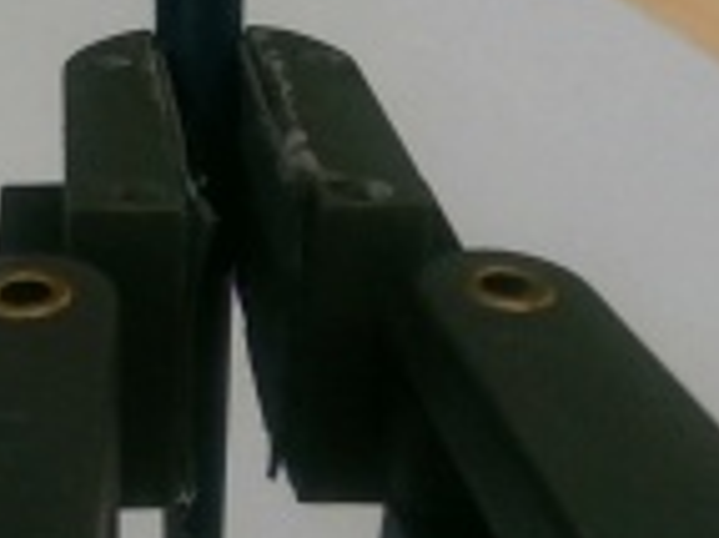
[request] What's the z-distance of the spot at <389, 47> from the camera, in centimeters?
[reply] About 37.4 centimeters from the camera.
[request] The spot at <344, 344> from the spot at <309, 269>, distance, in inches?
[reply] Roughly 0.3 inches in a straight line.
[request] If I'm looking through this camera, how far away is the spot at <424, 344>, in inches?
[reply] Maybe 3.0 inches.
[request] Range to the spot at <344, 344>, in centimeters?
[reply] Depth: 8.3 centimeters.
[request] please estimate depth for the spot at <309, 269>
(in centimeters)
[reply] Depth: 8.0 centimeters.
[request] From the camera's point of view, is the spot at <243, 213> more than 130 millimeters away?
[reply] no
